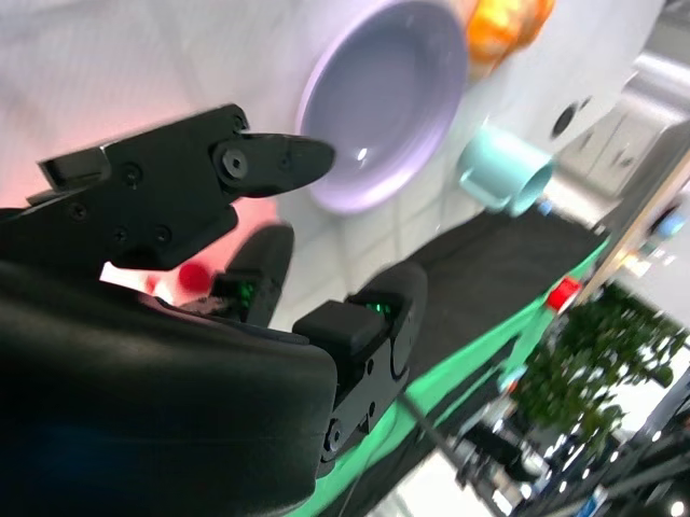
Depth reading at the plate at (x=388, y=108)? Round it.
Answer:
41cm
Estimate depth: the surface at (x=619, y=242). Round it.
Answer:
201cm
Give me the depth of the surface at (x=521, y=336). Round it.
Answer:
116cm
